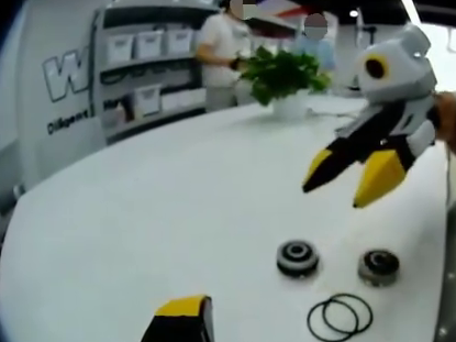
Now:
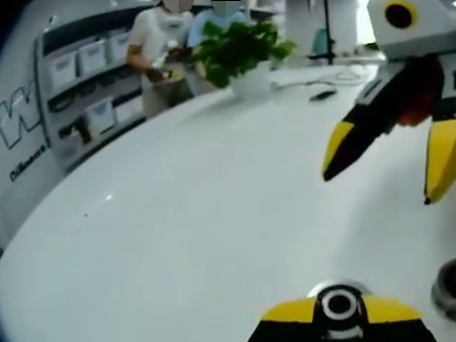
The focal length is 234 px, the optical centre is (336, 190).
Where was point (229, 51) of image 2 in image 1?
[274, 75]
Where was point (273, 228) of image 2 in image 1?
[276, 211]
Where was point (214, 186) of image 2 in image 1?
[244, 180]
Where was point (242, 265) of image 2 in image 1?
[251, 227]
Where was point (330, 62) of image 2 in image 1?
hidden
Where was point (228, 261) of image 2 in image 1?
[242, 223]
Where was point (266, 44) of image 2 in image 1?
[306, 75]
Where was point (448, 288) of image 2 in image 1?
[367, 264]
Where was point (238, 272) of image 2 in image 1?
[247, 230]
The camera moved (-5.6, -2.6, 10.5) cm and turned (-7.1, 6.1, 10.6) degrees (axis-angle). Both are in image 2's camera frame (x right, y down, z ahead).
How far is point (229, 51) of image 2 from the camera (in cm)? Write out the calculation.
Same point in image 1: (274, 75)
Lens distortion: too large to triangulate
Estimated depth ≈ 56.8 cm
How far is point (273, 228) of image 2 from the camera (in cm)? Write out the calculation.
Same point in image 1: (276, 211)
Lens distortion: small
Without the rotation = (276, 211) rotated by (7.1, -6.1, -10.6) degrees = (252, 196)
Parallax in y = 196 − 228 = -32 px
Pixels from centre = 196 − 190 = 6 px
Depth = (focal length × move down − pixels from centre × move ahead) ÷ parallax = (234 × (-2.6) − 6 × 10.5) ÷ (-32) = (-608.4 − 63) ÷ (-32) = -671.4 ÷ (-32) = 21.0 cm
